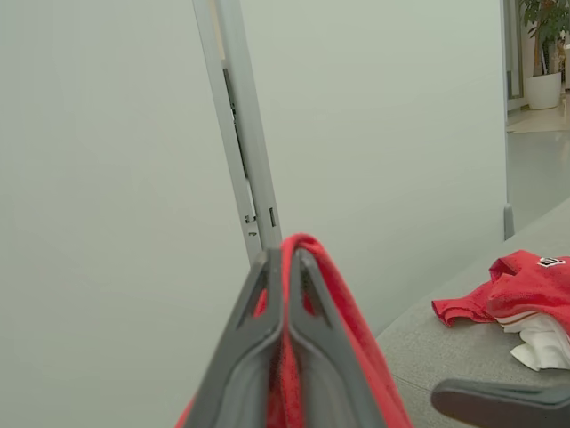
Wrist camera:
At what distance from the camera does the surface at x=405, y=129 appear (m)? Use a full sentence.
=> In camera coordinates, the surface at x=405, y=129 has a depth of 1.028 metres.
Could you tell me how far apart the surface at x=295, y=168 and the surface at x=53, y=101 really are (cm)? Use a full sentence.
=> The estimated distance from the surface at x=53, y=101 to the surface at x=295, y=168 is 41.3 centimetres.
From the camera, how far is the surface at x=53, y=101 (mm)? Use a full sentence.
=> The estimated depth of the surface at x=53, y=101 from the camera is 529 millimetres.
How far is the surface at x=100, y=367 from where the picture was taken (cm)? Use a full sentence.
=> The estimated depth of the surface at x=100, y=367 from the camera is 58.2 centimetres.
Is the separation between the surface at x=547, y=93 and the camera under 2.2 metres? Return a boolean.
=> False
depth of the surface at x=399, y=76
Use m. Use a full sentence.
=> In camera coordinates, the surface at x=399, y=76 has a depth of 0.998 metres.
